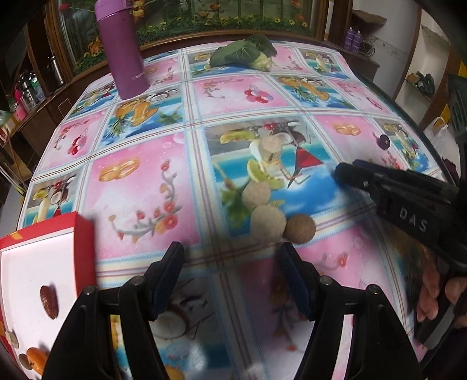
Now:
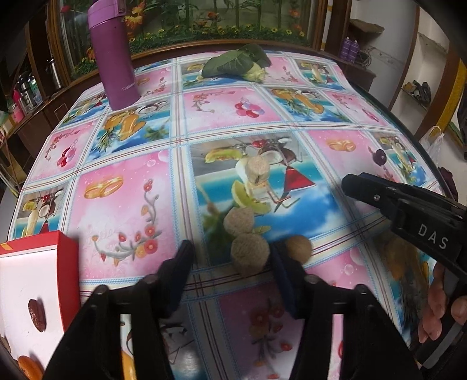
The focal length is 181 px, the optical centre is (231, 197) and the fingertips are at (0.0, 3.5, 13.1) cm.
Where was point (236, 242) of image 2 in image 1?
[255, 214]
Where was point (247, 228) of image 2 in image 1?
[264, 200]
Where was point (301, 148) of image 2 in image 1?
[309, 131]
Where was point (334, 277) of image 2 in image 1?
[345, 249]
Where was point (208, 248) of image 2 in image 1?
[227, 221]
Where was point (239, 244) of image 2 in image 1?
[257, 216]
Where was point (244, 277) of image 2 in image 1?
[263, 247]
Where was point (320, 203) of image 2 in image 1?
[329, 181]
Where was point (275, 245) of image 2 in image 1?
[290, 217]
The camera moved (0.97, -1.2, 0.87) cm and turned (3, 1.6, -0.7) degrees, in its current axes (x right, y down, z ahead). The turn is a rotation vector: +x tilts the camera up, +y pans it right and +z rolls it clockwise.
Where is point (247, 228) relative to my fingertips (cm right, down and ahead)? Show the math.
Match in image 1: (264, 200)
Lens distortion: small
With the camera's turn undone = (264, 200) rotated by (-3, -1.6, 0.7) degrees = (259, 210)
Parallax in y = 210 - 228 = -18 px
Pixels from centre = 210 - 197 = 13 px
Depth = (focal length · move down - pixels from centre · move ahead) / parallax = (181 · (-1.2) - 13 · 0.87) / (-18) = (-217.2 - 11.31) / (-18) = -228.51 / (-18) = 12.7 cm
Right of the camera = (x - centre x) · depth / focal length = (247 - 231) · 12.7 / 181 = 1.1 cm
Down from the camera = (y - centre y) · depth / focal length = (228 - 197) · 12.7 / 181 = 2.2 cm
Offset = (right, down, depth) - fingertips = (1.1, 2.2, 12.7) - (0.0, 3.5, 13.1) = (1.1, -1.3, -0.4) cm
Is that point where the fingertips would close? maybe
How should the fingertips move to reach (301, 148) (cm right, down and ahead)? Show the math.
Match in image 1: (309, 131)
Lens distortion: too large to triangulate
Depth ≈ 18.8 cm
Right of the camera ≈ 7.9 cm
Down from the camera ≈ -5.6 cm
Offset = (right, down, depth) - fingertips = (7.9, -5.6, 18.8) - (0.0, 3.5, 13.1) = (7.9, -9.1, 5.7) cm
Is that point where the fingertips would close? no
